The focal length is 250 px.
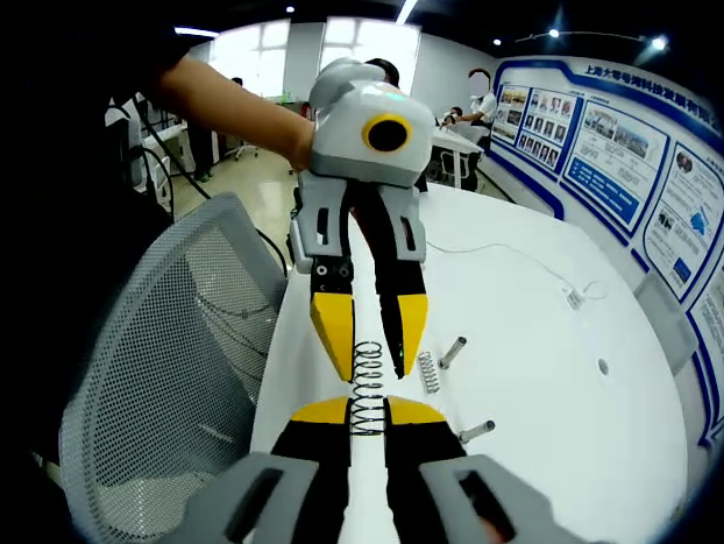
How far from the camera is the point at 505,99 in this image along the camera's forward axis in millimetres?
2899

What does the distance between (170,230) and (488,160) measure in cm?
478.8

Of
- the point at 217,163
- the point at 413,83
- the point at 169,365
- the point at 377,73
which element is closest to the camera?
the point at 377,73

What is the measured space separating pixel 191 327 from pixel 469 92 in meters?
5.17

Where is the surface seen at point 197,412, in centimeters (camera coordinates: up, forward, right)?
(-14.7, 18.6, -17.8)

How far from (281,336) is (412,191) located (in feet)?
0.76

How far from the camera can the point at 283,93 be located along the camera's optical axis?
354.6cm

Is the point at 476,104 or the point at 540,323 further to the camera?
the point at 476,104

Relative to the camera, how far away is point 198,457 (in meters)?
0.16

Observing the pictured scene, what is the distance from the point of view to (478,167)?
4147 millimetres

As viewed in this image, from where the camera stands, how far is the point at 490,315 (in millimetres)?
356

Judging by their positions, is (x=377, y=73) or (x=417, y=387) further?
(x=417, y=387)

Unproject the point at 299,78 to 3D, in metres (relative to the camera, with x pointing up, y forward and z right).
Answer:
(3.594, 3.395, -1.180)

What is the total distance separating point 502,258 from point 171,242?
589mm

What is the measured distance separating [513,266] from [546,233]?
1.180 ft

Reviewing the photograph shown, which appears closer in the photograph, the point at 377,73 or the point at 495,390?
the point at 377,73

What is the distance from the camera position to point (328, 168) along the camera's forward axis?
0.478ft

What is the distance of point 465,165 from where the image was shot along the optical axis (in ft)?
7.24

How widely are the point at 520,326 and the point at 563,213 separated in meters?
2.71

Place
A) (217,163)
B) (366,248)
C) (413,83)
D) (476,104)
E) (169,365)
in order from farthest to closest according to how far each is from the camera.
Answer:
1. (413,83)
2. (217,163)
3. (476,104)
4. (366,248)
5. (169,365)

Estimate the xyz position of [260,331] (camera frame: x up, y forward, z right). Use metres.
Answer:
(-0.083, 0.319, -0.145)

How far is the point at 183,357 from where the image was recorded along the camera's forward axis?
194 mm

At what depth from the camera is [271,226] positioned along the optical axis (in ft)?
6.20
